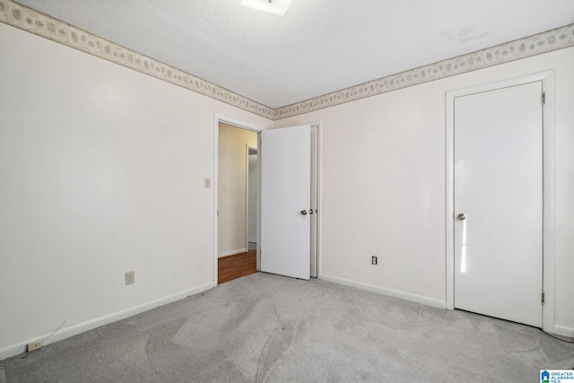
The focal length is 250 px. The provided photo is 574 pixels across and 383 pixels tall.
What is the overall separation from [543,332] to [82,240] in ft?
12.6

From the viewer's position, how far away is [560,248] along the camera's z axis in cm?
201

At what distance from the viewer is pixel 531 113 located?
212 centimetres

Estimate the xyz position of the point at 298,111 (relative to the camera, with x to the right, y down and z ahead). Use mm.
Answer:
(163, -1164, 3637)

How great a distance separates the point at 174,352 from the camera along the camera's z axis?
1.78 m

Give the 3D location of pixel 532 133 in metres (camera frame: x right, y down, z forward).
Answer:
(2.07, -0.49, 2.11)

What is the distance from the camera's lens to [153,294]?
8.13ft

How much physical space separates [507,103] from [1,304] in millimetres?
4226

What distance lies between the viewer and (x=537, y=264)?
209 centimetres

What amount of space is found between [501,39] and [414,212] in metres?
1.68

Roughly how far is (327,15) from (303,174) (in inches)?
73.5

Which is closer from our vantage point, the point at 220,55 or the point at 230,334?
the point at 230,334

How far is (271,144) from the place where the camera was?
362 centimetres

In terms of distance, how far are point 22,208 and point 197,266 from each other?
1.58 m

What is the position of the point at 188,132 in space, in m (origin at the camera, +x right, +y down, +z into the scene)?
(-1.09, -0.66, 2.77)

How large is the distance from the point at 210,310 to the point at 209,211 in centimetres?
110

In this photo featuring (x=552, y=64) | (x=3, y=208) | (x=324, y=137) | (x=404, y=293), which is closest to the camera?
(x=3, y=208)

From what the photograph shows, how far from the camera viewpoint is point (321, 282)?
3240mm

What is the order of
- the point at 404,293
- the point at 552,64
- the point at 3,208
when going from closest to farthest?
the point at 3,208
the point at 552,64
the point at 404,293

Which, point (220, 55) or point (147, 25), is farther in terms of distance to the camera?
point (220, 55)

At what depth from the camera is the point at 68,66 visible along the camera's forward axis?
1979mm

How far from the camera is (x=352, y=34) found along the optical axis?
2045mm
